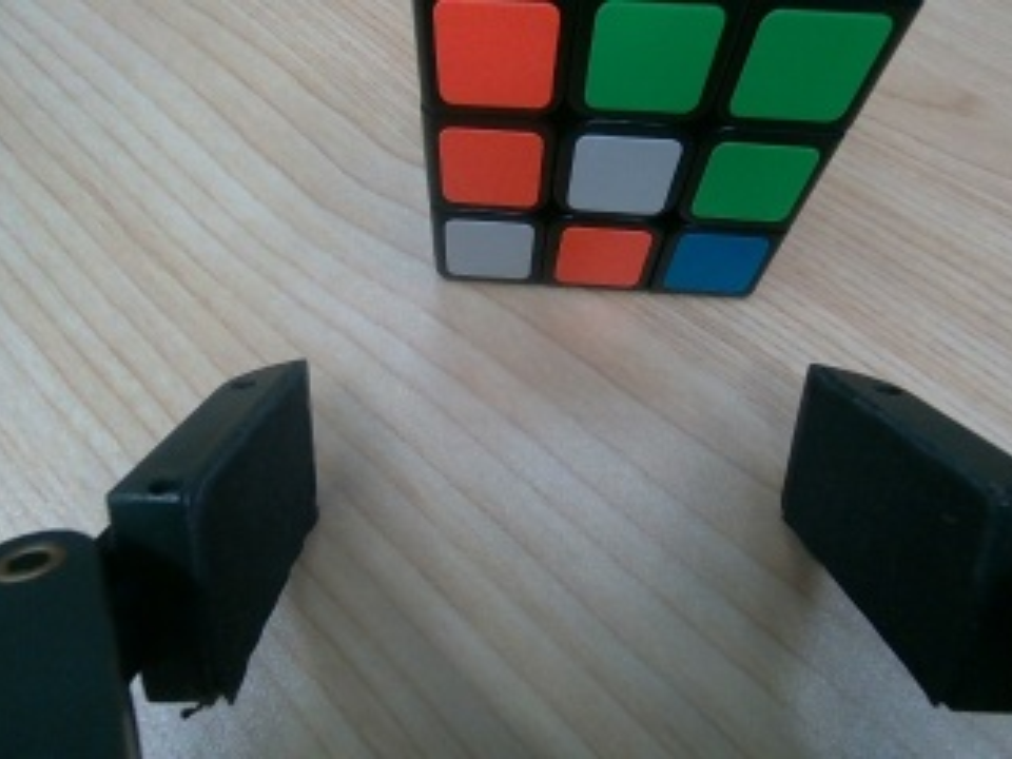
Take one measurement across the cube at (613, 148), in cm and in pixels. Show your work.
Physical span ≈ 5.5 cm
Edge pixels: (425, 148), (836, 148)
Span in the image = 836 − 425 = 411 px
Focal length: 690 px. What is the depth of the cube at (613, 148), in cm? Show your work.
Distance = focal length × physical span ÷ span in the image = 690 × 5.5 ÷ 411 = 9.2 cm
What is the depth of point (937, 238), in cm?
12.7
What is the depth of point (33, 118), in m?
0.145
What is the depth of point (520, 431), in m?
0.109
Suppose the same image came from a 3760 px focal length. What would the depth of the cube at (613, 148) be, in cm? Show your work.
Distance = focal length × physical span ÷ span in the image = 3760 × 5.5 ÷ 411 = 50.3 cm
